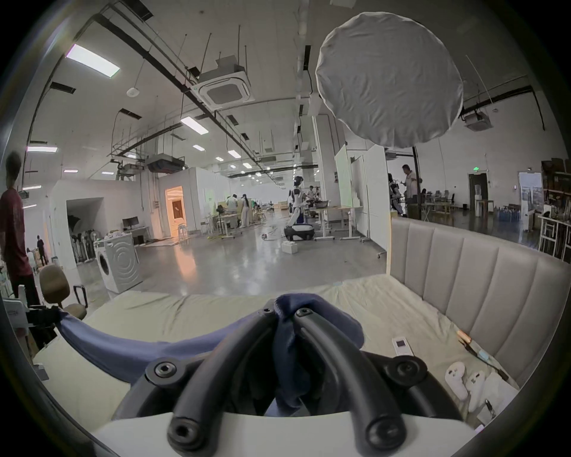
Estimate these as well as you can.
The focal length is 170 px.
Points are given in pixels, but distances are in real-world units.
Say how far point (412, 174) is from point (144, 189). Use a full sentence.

As the crow flies, point (412, 174) to point (144, 189) is 971.3 cm.

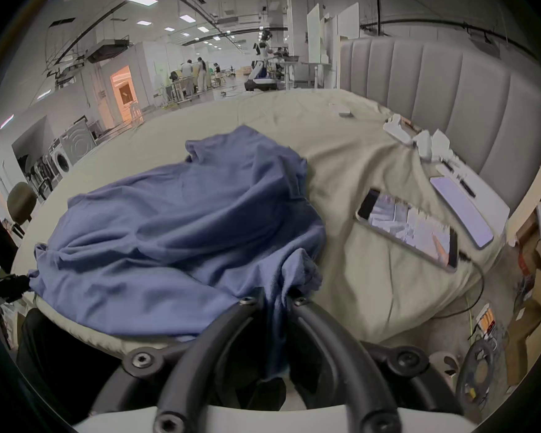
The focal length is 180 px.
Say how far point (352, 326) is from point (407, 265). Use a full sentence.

As the crow flies, point (352, 326) to point (407, 265) is 9.0 cm.

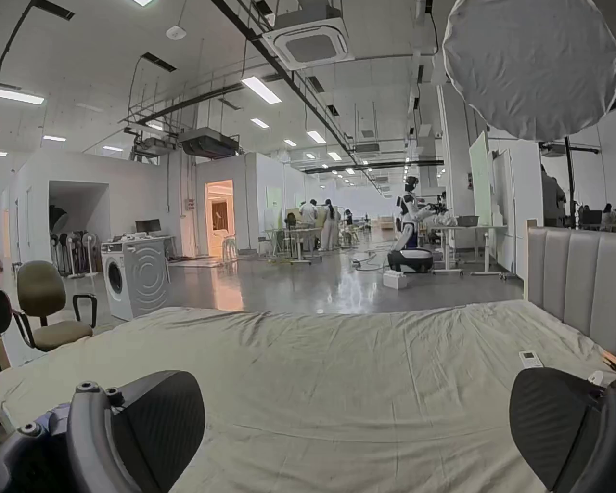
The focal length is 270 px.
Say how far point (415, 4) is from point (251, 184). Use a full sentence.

As the crow flies, point (415, 4) to point (251, 184) is 614.2 cm.

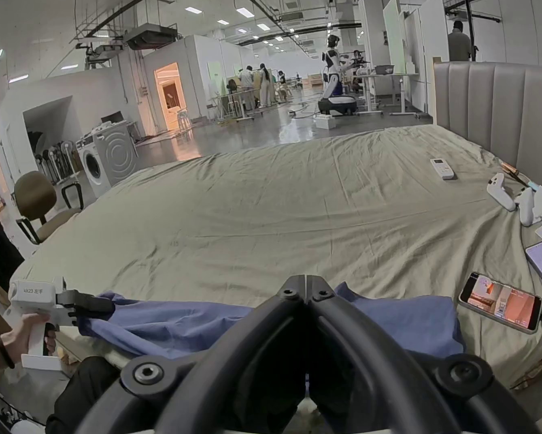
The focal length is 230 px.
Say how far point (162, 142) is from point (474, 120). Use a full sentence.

As the crow flies, point (162, 142) to point (474, 120) is 665.8 cm.

